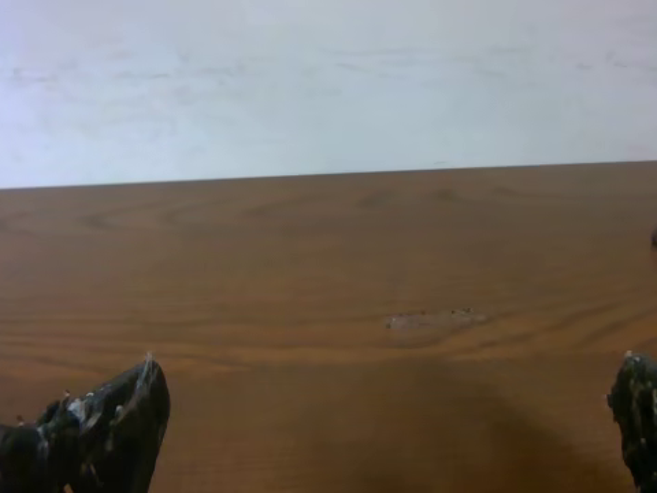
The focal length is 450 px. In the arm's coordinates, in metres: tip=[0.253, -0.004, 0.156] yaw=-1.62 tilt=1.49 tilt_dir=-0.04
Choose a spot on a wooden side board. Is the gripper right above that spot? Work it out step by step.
Wooden side board: pixel (244, 275)
Where the gripper would land: below the picture
Gap right in the picture: about -0.141 m
Gap up in the picture: about 0.285 m
Picture right, in the arm's axes = (cos(yaw), sin(yaw)) = (cos(-1.62), sin(-1.62)) = (-0.049, -0.999)
Picture up, in the arm's axes = (-sin(yaw), cos(yaw)) = (0.999, -0.049)
Move = gap right * picture right + gap up * picture up = -0.141 * (-0.049, -0.999) + 0.285 * (0.999, -0.049) = (0.292, 0.127) m
New position = tip + move = (0.253, -0.004) + (0.292, 0.127) = (0.545, 0.123) m
Distance to move = sqrt(0.292^2 + 0.127^2) = 0.318 m
Lined up (within 0.02 m)? 0.318 >= 0.02, so no
